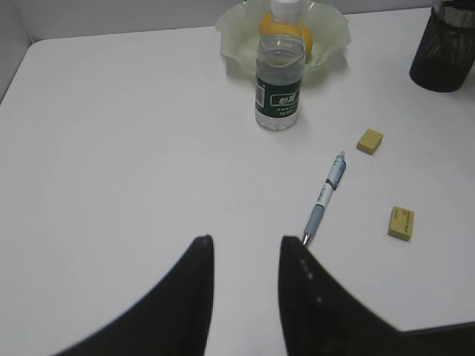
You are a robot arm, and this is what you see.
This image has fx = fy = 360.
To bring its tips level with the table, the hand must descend 9.3 inches.
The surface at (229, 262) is 0.0 inches above the table.
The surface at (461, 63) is 1.8 inches above the table.
